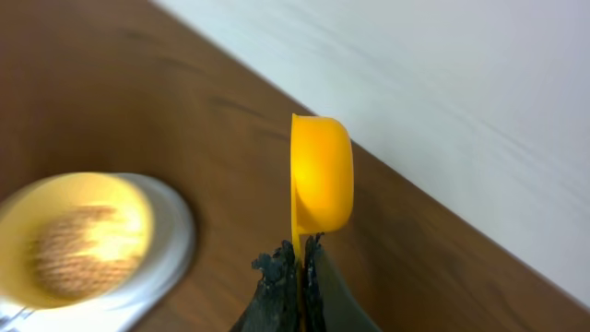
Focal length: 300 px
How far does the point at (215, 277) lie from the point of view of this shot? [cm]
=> 34 centimetres
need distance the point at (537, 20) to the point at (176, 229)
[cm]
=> 41 centimetres
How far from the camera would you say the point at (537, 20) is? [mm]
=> 278 millimetres
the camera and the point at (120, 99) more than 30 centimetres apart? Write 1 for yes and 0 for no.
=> 1
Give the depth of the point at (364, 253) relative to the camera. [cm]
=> 40 centimetres
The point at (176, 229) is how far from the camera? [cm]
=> 32 centimetres
